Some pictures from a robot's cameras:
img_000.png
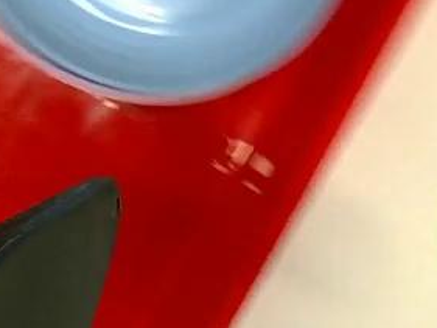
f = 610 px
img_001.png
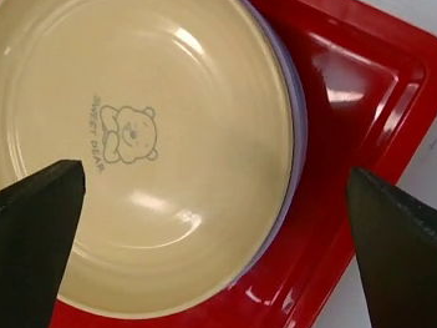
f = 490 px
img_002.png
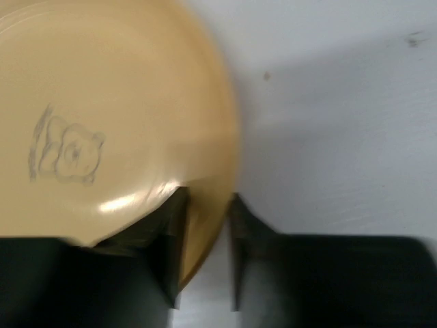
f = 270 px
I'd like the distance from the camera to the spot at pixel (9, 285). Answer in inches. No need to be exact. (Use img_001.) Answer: Around 4 inches.
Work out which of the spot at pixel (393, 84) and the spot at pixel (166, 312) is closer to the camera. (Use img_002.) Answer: The spot at pixel (166, 312) is the nearer one.
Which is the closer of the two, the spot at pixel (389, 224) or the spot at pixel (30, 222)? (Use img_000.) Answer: The spot at pixel (30, 222) sits closer.
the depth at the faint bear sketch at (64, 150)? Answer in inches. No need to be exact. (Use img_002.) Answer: It's roughly 6 inches from the lens.
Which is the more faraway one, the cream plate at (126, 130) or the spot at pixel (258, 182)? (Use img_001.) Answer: Looks like the cream plate at (126, 130).
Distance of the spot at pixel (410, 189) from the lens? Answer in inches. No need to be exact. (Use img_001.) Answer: Roughly 12 inches from the viewpoint.
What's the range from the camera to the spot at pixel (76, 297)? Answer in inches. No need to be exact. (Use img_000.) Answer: 5 inches from the camera.
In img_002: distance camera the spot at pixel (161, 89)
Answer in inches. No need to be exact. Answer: That's 6 inches.
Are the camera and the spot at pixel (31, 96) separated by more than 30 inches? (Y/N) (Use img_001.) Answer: N
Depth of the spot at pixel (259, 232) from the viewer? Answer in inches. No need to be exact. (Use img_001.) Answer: Depth: 10 inches.
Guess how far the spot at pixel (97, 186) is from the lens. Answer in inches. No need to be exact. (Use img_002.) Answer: The camera is 6 inches from the spot at pixel (97, 186).
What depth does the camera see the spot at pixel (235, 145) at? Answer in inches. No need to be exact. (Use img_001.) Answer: It's 10 inches away.
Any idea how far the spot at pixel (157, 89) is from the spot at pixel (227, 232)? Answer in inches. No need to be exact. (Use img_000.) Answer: Approximately 4 inches.
